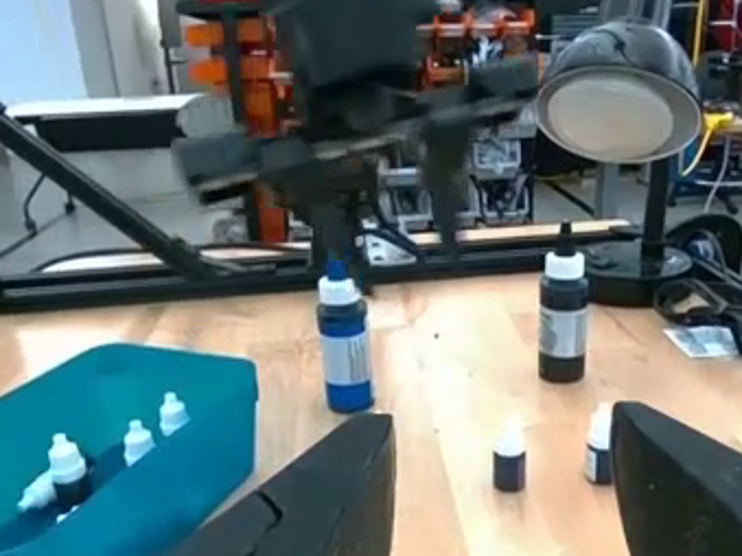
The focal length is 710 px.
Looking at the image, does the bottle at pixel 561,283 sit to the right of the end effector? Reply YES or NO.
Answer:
YES
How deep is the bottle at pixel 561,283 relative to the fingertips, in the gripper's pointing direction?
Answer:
38.9 cm
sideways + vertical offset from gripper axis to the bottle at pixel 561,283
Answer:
right 7.8 cm and down 10.7 cm
